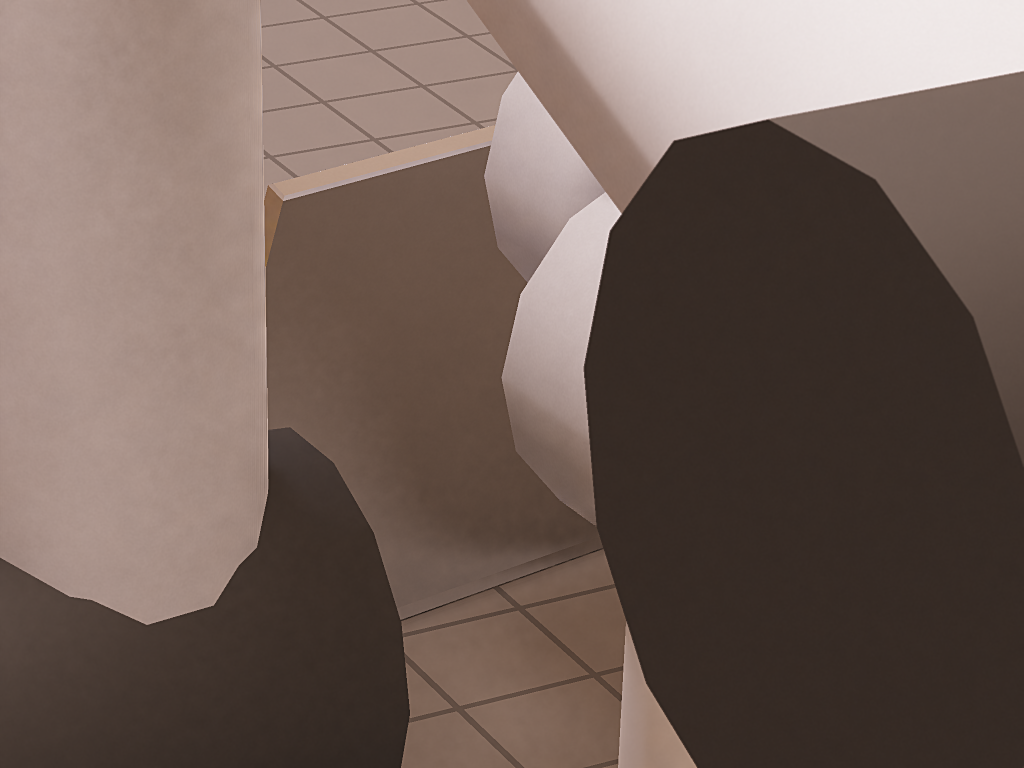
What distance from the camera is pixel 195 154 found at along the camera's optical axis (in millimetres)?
900

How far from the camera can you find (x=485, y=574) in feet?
4.355

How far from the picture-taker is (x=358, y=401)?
120.8 centimetres

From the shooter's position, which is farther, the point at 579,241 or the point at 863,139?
the point at 579,241

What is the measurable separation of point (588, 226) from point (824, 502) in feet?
1.681

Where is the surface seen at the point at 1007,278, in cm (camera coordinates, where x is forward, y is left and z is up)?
(47.6, -6.3, 1.3)

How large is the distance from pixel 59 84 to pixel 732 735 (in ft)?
1.273

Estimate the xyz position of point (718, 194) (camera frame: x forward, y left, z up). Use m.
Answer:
(0.515, -0.028, 0.026)

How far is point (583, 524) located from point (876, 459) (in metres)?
0.854

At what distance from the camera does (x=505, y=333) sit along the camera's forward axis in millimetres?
1235

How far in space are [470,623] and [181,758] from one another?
14.89 inches

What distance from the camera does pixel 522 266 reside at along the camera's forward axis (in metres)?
1.101

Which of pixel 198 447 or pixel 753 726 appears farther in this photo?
pixel 198 447

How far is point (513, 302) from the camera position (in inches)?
48.27

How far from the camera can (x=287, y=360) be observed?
46.02 inches

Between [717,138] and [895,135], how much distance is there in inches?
1.09

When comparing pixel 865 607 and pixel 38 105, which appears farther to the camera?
pixel 38 105

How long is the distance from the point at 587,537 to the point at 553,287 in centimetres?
35.1

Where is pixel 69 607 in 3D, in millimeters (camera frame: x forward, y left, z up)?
(930, 109, -55)

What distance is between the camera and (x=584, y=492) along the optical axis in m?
1.014

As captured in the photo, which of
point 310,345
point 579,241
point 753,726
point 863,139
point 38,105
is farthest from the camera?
point 310,345

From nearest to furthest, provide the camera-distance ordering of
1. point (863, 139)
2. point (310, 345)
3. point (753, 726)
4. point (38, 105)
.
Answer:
point (863, 139) → point (753, 726) → point (38, 105) → point (310, 345)

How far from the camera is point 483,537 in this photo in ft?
4.299
